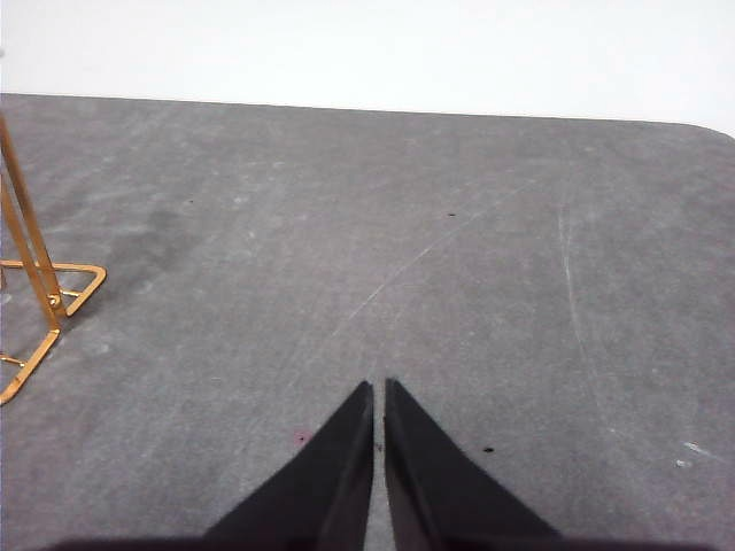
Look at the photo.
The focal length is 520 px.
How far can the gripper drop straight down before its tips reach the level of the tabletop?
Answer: The tips are 5 inches up.
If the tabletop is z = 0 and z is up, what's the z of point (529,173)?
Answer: It's 0 inches up.
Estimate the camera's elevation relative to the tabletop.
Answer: It's 8 inches up.
